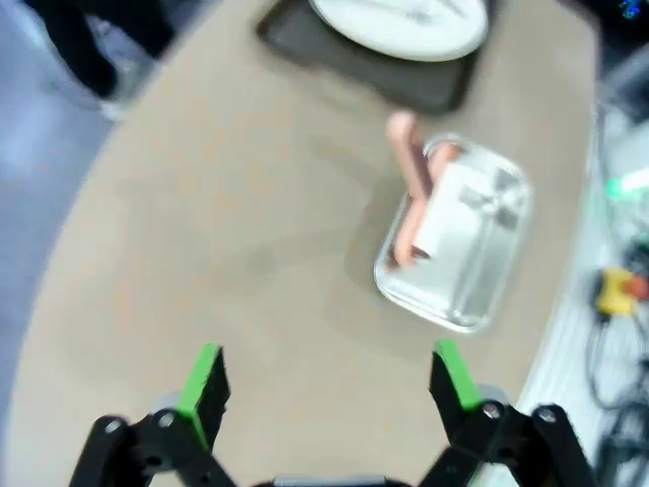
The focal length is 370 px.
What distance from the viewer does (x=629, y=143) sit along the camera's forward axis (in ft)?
1.764

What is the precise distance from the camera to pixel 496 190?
0.397 m

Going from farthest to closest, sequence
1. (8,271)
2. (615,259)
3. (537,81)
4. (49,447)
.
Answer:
(8,271) → (615,259) → (537,81) → (49,447)

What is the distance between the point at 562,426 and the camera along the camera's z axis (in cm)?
7.9

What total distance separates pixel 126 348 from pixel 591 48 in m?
0.881

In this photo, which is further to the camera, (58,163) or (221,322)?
(58,163)

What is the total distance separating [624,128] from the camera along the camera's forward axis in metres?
0.615

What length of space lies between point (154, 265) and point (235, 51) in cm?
28.9

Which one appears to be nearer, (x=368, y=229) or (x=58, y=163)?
(x=368, y=229)

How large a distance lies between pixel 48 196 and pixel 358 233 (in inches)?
56.26

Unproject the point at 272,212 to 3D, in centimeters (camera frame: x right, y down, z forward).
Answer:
(-5.6, -4.0, 39.3)

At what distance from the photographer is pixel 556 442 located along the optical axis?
0.242 feet

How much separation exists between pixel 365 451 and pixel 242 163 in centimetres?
35.0

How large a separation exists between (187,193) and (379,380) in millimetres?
295

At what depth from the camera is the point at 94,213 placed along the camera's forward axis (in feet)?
1.241

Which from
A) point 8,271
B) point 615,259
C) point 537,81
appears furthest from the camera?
point 8,271

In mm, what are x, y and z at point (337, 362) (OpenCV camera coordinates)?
(14, 119, 375)

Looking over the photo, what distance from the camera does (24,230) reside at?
3.833 ft

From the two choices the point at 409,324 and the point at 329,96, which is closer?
the point at 409,324

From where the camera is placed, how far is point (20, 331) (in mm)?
1105

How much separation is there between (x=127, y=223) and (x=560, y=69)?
670 millimetres

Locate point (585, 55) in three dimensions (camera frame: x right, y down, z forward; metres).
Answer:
(0.473, -0.351, 0.475)

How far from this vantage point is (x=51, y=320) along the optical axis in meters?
0.357
